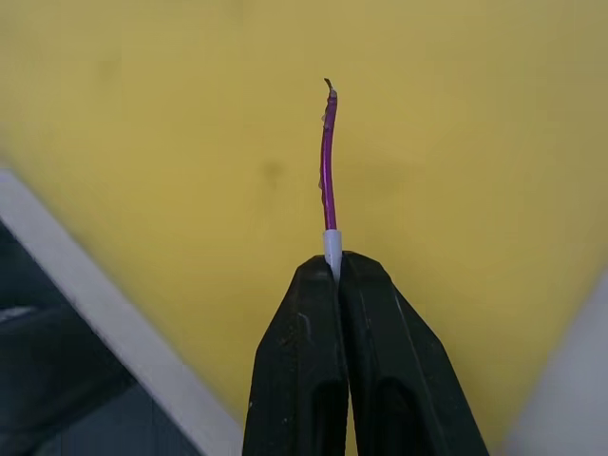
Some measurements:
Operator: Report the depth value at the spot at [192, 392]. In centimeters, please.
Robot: 12.7cm
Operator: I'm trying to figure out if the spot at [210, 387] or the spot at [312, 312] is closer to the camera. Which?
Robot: the spot at [312, 312]
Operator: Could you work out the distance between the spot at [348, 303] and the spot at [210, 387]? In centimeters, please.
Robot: 7.8cm
